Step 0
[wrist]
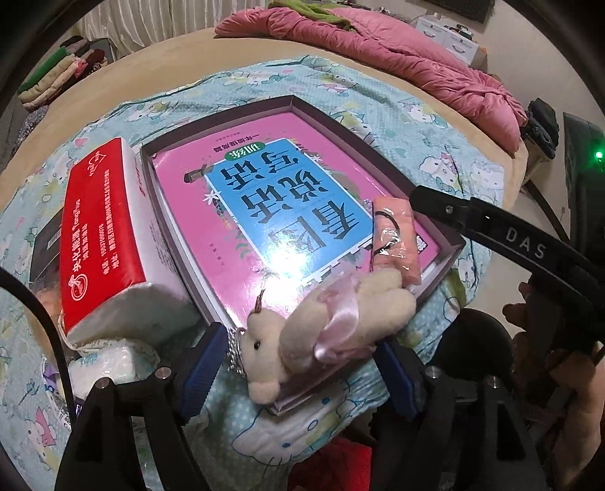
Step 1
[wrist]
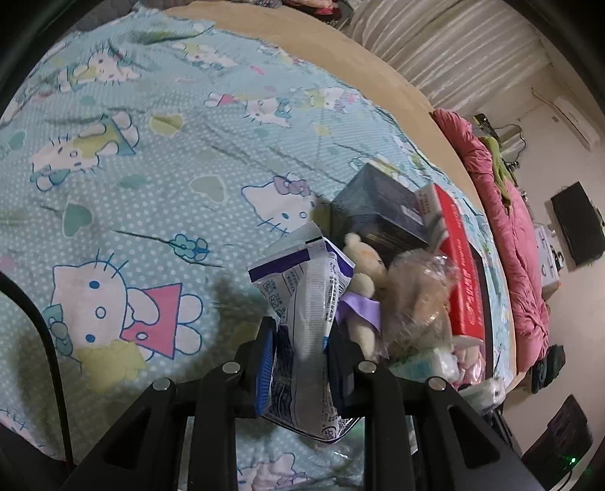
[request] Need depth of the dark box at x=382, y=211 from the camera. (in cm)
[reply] 18.0 cm
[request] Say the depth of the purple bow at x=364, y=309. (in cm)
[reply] 15.3 cm
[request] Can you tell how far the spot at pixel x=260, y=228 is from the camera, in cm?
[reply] 18.5 cm
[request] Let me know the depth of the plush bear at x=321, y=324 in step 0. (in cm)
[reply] 10.3 cm
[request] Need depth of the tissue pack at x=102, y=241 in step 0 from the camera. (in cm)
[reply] 9.9 cm
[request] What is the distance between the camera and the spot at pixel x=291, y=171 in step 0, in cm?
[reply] 23.9 cm
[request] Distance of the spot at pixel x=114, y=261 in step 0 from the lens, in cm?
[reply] 9.5 cm
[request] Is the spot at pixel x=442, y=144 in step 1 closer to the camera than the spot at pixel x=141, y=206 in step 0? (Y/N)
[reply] N
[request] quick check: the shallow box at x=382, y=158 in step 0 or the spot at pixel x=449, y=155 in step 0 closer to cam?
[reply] the shallow box at x=382, y=158 in step 0
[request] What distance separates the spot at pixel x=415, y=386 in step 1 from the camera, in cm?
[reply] 7.0 cm
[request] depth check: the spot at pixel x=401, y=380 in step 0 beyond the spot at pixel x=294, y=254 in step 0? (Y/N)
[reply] N
